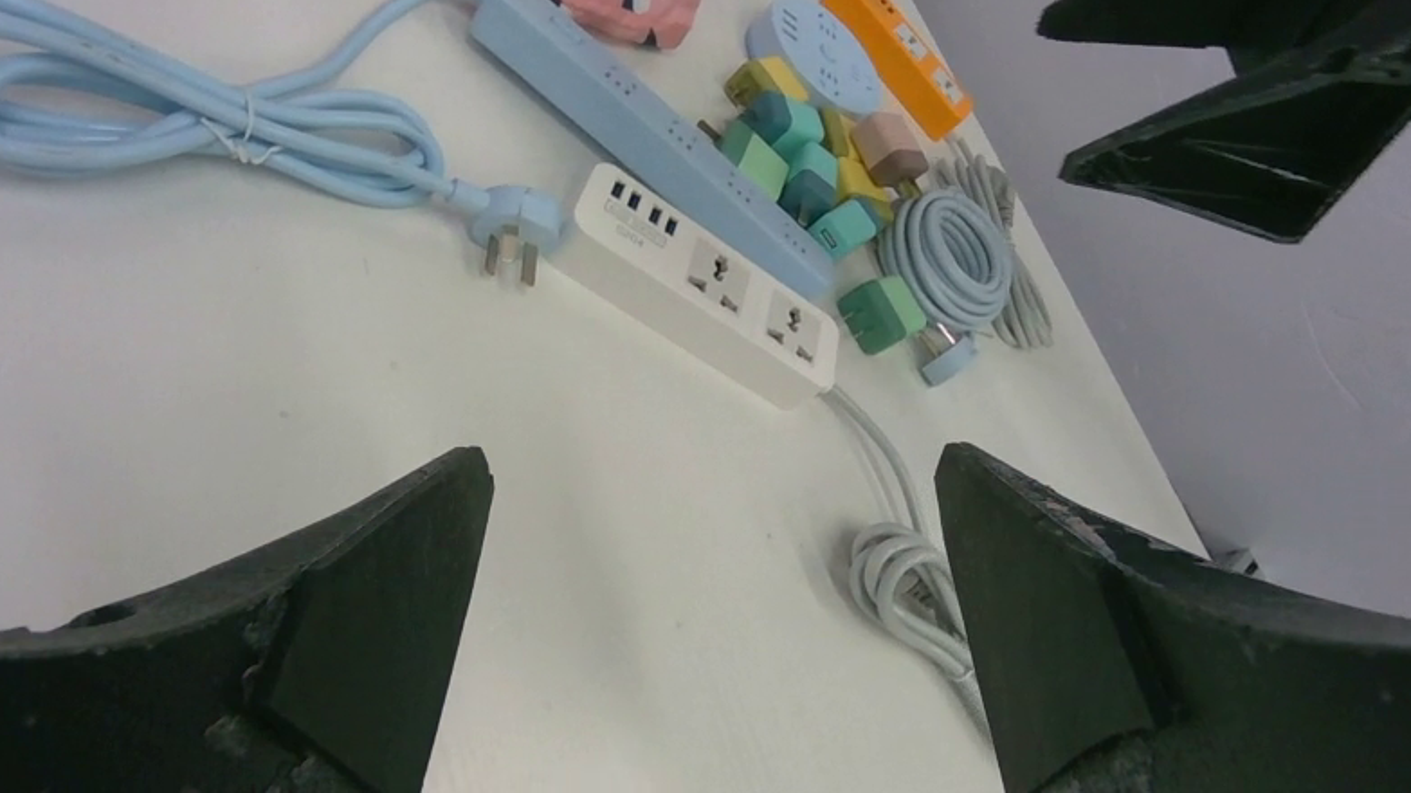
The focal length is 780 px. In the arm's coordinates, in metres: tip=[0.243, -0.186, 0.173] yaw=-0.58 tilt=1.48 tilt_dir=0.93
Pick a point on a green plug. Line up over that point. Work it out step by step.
Green plug: at (882, 314)
Where the gripper would land: (431, 638)
Offset right in the picture ~ 0.221 m
Offset up in the picture ~ 0.215 m
Picture right, in the arm's axes = (cos(yaw), sin(yaw)) = (cos(-0.58), sin(-0.58)) = (0.836, -0.548)
Picture up, in the arm's axes = (-sin(yaw), cos(yaw)) = (0.548, 0.836)
Move = offset right * picture right + offset up * picture up = 0.221 * (0.836, -0.548) + 0.215 * (0.548, 0.836) = (0.303, 0.059) m
New position = tip + move = (0.243, -0.186) + (0.303, 0.059) = (0.546, -0.127) m
Length of the move = sqrt(0.303**2 + 0.059**2) = 0.309 m
Lined up to begin with (within 0.02 m)? 0.309 >= 0.02, so no
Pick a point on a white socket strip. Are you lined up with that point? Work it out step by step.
White socket strip: at (638, 253)
Where the gripper would land: (431, 638)
Offset right in the picture ~ 0.050 m
Offset up in the picture ~ 0.173 m
Picture right, in the arm's axes = (cos(yaw), sin(yaw)) = (cos(-0.58), sin(-0.58)) = (0.836, -0.548)
Picture up, in the arm's axes = (-sin(yaw), cos(yaw)) = (0.548, 0.836)
Move = offset right * picture right + offset up * picture up = 0.050 * (0.836, -0.548) + 0.173 * (0.548, 0.836) = (0.137, 0.117) m
New position = tip + move = (0.243, -0.186) + (0.137, 0.117) = (0.380, -0.069) m
Length of the move = sqrt(0.137**2 + 0.117**2) = 0.180 m
Lined up (within 0.02 m)? 0.180 >= 0.02, so no
